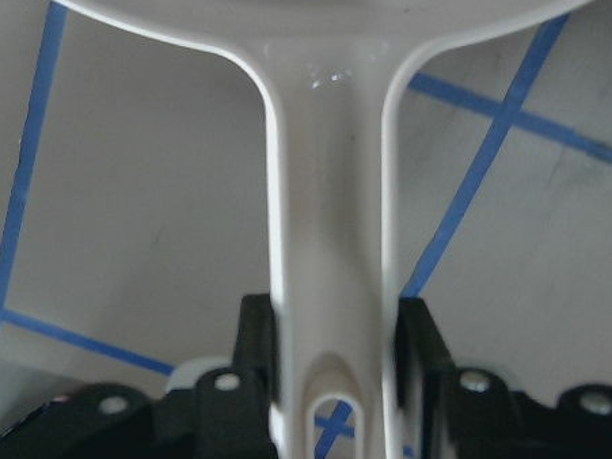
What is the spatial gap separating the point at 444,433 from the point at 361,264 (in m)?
0.056

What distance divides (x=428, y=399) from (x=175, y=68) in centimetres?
24.4

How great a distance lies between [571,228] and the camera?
0.353 m

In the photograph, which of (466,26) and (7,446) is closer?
(7,446)

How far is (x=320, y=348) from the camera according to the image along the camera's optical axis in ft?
0.502

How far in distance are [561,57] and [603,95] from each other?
3.1 cm

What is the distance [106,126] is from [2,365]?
183mm

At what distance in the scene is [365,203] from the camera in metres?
0.152

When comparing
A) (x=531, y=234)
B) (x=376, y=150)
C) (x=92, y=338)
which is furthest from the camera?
(x=92, y=338)

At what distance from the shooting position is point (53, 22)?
0.314 meters

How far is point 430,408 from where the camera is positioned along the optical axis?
0.400 feet

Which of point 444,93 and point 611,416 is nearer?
point 611,416

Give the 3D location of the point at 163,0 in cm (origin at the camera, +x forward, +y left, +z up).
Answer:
(16.4, 3.8, 6.1)

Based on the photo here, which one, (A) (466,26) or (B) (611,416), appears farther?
(A) (466,26)

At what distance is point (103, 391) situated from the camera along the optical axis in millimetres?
106

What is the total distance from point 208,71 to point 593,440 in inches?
10.28

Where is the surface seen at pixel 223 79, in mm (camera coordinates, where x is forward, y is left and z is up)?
(318, 43, 77)

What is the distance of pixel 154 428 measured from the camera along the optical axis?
0.347 ft

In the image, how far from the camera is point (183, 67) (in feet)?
1.040

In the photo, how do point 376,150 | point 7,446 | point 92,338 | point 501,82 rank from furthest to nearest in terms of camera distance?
point 92,338 > point 501,82 > point 376,150 > point 7,446

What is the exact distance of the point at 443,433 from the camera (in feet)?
0.345

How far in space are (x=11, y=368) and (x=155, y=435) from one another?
13.59 inches

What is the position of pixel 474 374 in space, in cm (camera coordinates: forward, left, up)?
(11.5, -3.0, -2.6)
